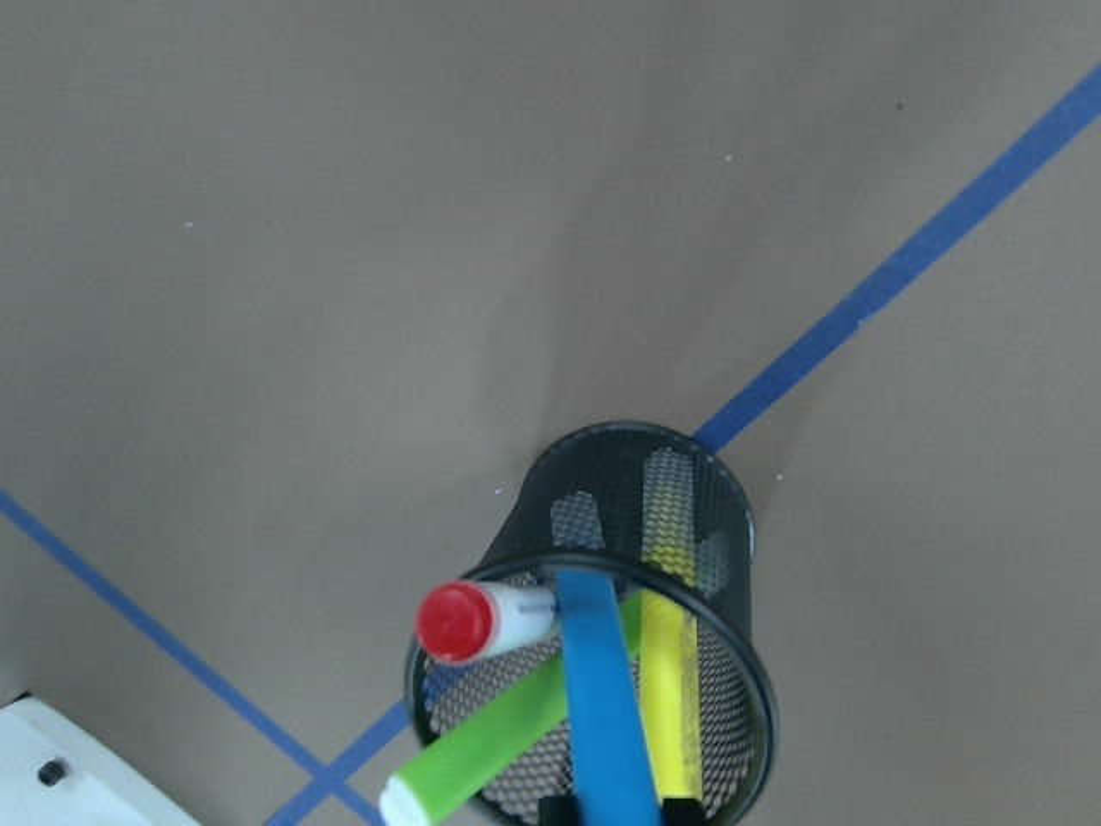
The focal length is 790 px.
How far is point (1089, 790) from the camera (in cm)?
27.0
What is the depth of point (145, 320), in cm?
29.4
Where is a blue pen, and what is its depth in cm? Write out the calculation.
Position in the image: (596, 690)
Edge pixels: (568, 705), (634, 693)
Span in pixels = sqrt((634 - 568)**2 + (705 - 693)**2) = 67 px
True span ~ 1.4 cm
Distance from the camera = focal length * true span / span in pixels = 790 * 1.4 / 67 = 16.5 cm
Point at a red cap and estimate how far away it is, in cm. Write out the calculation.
Position in the image: (482, 616)
Edge pixels: (451, 661), (460, 581)
Span in pixels = sqrt((460 - 451)**2 + (661 - 581)**2) = 81 px
True span ~ 1.6 cm
Distance from the camera = focal length * true span / span in pixels = 790 * 1.6 / 81 = 15.6 cm
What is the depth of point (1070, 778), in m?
0.270
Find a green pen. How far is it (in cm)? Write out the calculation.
Position in the image: (492, 730)
Edge pixels: (461, 724), (499, 771)
Span in pixels = sqrt((499 - 461)**2 + (771 - 724)**2) = 60 px
True span ~ 1.2 cm
Distance from the camera = focal length * true span / span in pixels = 790 * 1.2 / 60 = 15.8 cm
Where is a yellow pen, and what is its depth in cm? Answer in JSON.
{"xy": [668, 690], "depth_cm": 19.1}
